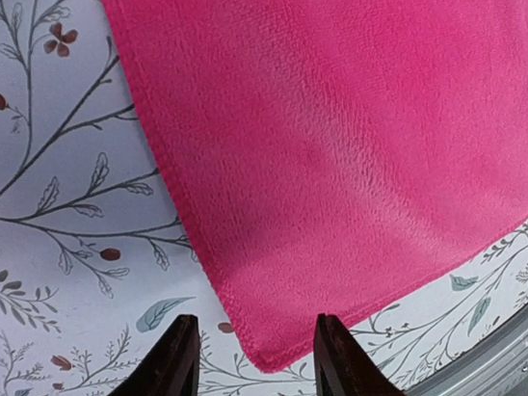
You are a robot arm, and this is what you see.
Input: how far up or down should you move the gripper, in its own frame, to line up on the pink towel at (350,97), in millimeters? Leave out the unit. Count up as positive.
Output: 60
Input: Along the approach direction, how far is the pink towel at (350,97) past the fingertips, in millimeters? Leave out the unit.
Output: 48
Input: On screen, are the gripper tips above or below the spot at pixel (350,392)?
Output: Above.
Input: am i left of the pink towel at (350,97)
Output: Yes.
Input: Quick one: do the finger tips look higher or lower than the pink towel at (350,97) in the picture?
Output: Lower.
